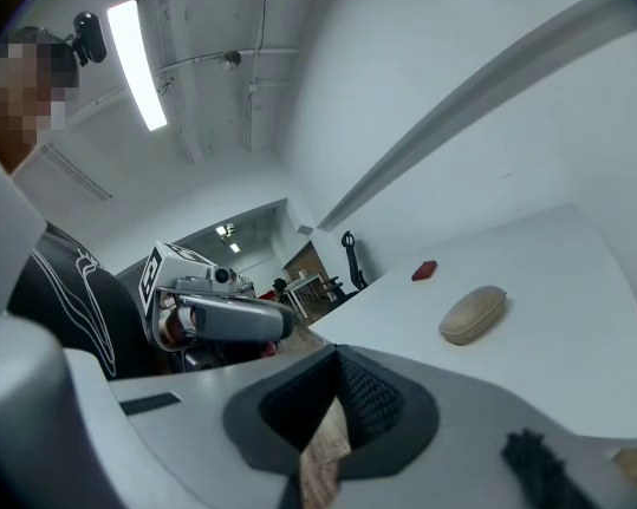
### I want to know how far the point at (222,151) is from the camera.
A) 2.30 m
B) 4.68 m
A

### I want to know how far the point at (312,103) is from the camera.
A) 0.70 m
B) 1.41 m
B

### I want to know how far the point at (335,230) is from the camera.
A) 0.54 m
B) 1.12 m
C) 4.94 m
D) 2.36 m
D

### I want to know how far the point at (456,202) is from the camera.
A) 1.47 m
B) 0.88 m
B

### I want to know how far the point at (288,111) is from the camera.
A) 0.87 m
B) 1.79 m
B

